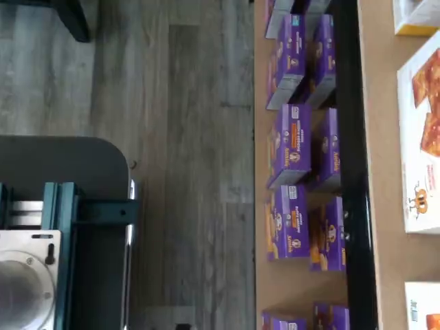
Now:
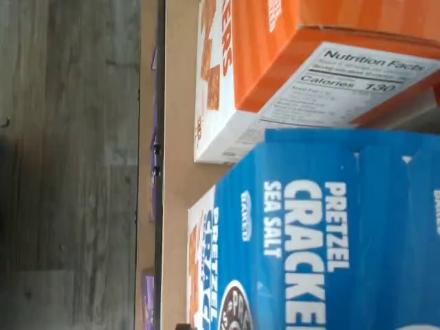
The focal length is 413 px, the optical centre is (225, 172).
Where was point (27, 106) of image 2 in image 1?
[151, 148]
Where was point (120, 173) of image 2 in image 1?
[235, 210]
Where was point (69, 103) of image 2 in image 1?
[188, 144]
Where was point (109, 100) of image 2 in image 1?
[224, 140]
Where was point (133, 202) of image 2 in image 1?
[248, 240]
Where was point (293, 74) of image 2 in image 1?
out of view
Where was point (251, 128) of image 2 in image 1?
out of view
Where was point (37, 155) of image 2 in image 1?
[160, 194]
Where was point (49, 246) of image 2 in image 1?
[172, 282]
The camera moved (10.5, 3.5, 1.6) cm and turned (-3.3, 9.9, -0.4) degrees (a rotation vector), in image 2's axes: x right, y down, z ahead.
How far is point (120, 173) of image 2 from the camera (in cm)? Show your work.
In image 1: (235, 210)
Lens distortion: small
Corrected for the turn = (235, 210) rotated by (3.3, -9.9, 0.4) degrees = (163, 186)
Disparity in x = 163 - 120 = 43 px
Pixels from centre = 163 - 225 = -62 px
Depth = (focal length * move right - pixels from centre * move ahead) / disparity = (413 * 10.5 - (-62) * 1.6) / 43 = (4336.5 - (-99.2)) / 43 = 4435.7 / 43 = 103.2 cm
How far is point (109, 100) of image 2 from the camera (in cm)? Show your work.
In image 1: (224, 140)
Lens distortion: small
Corrected for the turn = (224, 140) rotated by (3.3, -9.9, 0.4) degrees = (152, 115)
Disparity in x = 152 - 109 = 43 px
Pixels from centre = 152 - 225 = -73 px
Depth = (focal length * move right - pixels from centre * move ahead) / disparity = (413 * 10.5 - (-73) * 1.6) / 43 = (4336.5 - (-116.8)) / 43 = 4453.3 / 43 = 103.6 cm
